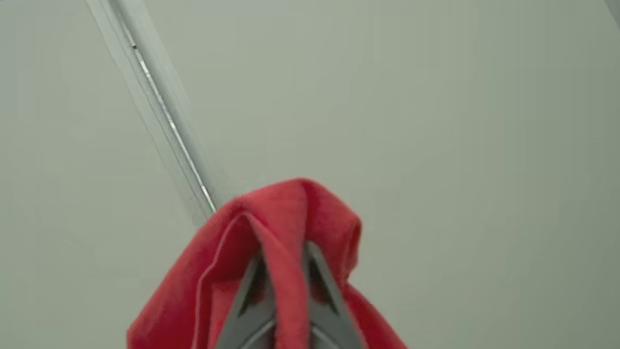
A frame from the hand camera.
Question: How far does the camera sit from the spot at pixel (584, 244)?
Answer: 74.8 cm

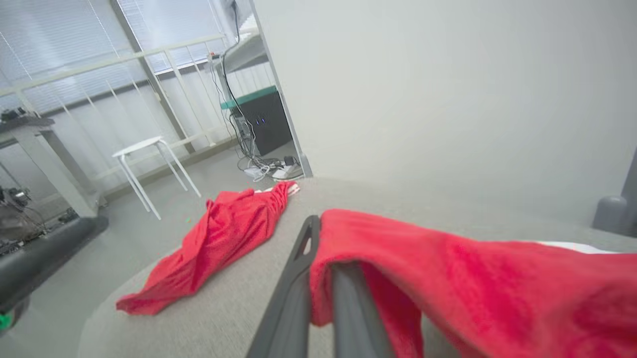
Question: How far does the camera sit from the black computer box at (268, 119)?
Answer: 214.1 cm

